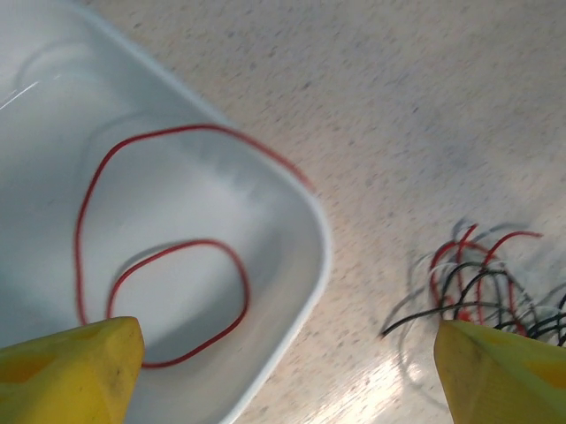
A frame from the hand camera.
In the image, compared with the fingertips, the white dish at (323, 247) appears higher.
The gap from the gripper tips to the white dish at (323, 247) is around 11 centimeters.
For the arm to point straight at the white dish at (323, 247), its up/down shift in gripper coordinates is 4 centimeters down.
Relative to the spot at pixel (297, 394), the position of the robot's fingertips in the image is higher.
